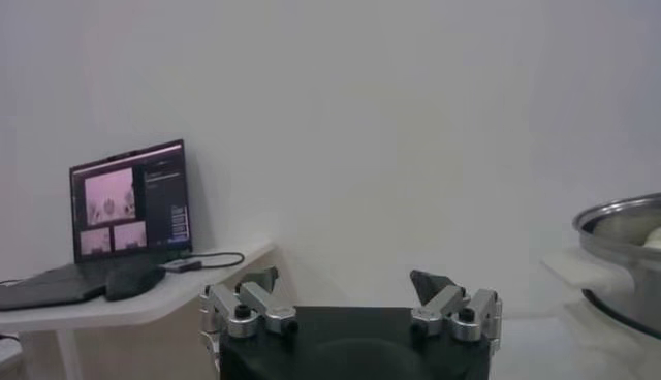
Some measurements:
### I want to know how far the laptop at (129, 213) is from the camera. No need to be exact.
Approximately 80 centimetres.

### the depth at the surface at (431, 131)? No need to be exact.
Approximately 64 centimetres.

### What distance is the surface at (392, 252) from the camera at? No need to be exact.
Approximately 67 centimetres.

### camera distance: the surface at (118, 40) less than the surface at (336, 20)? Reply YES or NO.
NO.

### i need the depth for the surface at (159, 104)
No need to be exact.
Approximately 82 centimetres.

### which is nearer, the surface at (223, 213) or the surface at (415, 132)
The surface at (415, 132).

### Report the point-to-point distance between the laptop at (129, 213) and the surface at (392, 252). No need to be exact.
Approximately 62 centimetres.

